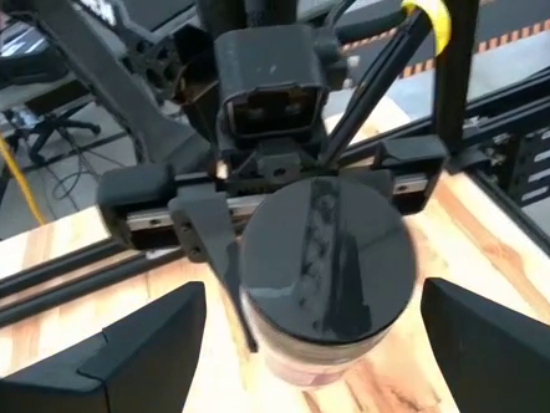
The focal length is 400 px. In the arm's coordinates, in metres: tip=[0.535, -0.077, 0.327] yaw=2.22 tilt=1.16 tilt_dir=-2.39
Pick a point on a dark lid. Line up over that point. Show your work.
Dark lid: at (322, 255)
Where the gripper would land: (319, 297)
Error right in the image ≈ 0.004 m
Error up in the image ≈ 0.005 m
Image right, in the arm's axes = (cos(yaw), sin(yaw)) = (cos(2.22), sin(2.22)) = (-0.605, 0.797)
Image up, in the arm's axes = (-sin(yaw), cos(yaw)) = (-0.797, -0.605)
Move = error right · image right + error up · image up = 0.004 · (-0.605, 0.797) + 0.005 · (-0.797, -0.605) = (-0.006, 0.000) m
New position = tip + move = (0.535, -0.077) + (-0.006, 0.000) = (0.529, -0.077) m
Distance to move = √((-0.006)² + 0.000²) = 0.006 m
Lined up to begin with (within 0.02 m)? 0.006 < 0.02, so yes
